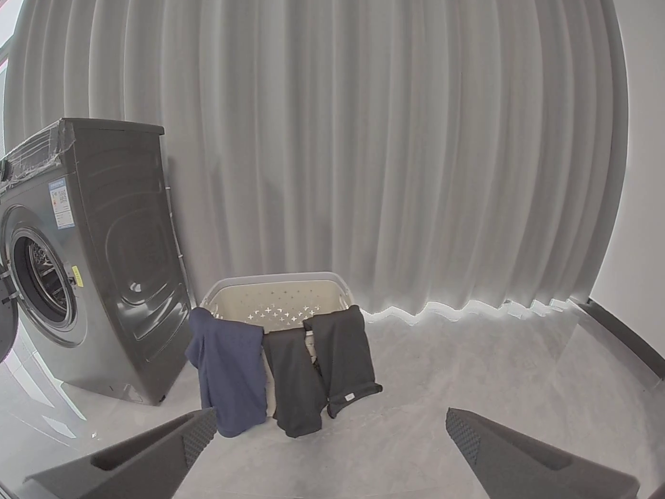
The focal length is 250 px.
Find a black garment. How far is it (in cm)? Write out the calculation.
Location: (341, 344)
Endpoints: (319, 367), (370, 353)
Size in the image = √((370 - 319)² + (367 - 353)²) = 53 px
Actual size ≈ 12.5 cm
Depth = focal length × actual size / size in the image = 250 × 12.5 / 53 = 59.0 cm
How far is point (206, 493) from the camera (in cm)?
46.4
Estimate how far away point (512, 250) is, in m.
1.01
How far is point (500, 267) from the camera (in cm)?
107.3
